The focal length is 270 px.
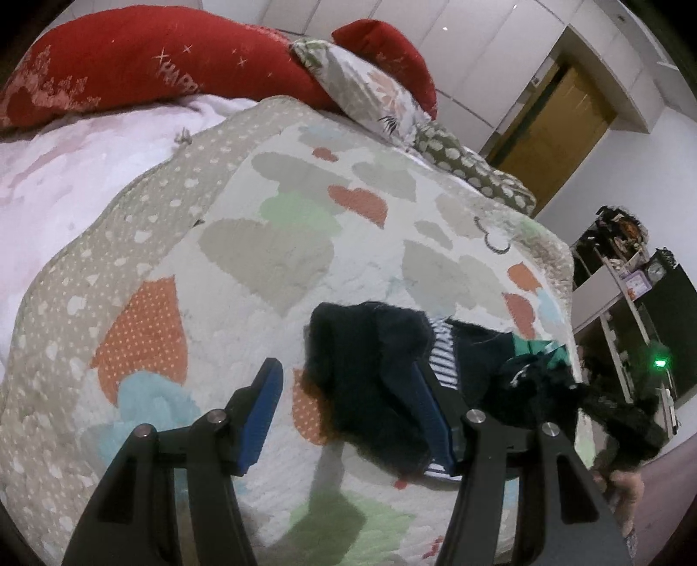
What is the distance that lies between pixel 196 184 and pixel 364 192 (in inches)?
9.40

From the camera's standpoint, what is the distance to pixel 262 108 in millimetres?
424

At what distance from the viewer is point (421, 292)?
0.956ft

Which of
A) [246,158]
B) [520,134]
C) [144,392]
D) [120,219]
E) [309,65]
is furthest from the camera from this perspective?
[520,134]

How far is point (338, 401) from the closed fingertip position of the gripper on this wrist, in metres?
0.054

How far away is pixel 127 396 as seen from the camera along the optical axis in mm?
114

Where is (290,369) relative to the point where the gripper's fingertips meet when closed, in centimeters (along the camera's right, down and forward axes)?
(-3.9, 1.9, 5.2)

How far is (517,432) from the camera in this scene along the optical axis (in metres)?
0.066

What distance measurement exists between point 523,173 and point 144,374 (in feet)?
10.338

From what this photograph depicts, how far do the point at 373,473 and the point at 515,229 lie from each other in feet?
2.041

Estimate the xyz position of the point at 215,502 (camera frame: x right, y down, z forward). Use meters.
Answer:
(-0.029, 0.047, 0.041)

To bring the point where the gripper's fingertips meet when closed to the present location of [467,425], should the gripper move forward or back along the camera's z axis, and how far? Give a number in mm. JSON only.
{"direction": "back", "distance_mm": 61}

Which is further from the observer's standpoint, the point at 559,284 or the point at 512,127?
the point at 512,127

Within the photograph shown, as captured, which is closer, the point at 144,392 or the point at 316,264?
the point at 144,392

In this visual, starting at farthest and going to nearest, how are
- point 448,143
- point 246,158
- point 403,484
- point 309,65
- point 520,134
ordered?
1. point 520,134
2. point 448,143
3. point 309,65
4. point 246,158
5. point 403,484

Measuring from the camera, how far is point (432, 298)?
29.4 centimetres

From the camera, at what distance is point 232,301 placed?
0.192m

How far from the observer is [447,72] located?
136.0 centimetres

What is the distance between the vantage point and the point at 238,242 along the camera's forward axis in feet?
0.753

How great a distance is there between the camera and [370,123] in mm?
578

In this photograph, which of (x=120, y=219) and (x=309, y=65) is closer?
(x=120, y=219)

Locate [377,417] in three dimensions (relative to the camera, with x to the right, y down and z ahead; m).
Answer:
(0.021, 0.083, 0.164)

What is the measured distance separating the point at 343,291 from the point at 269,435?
14.2 cm

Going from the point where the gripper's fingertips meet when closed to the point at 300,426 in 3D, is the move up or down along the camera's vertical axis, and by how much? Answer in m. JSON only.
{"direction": "down", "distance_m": 0.054}

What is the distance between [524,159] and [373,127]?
249.1 centimetres

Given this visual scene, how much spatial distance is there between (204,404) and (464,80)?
2.270 metres

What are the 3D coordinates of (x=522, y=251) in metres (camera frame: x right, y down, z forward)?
(0.416, -0.099, 0.530)
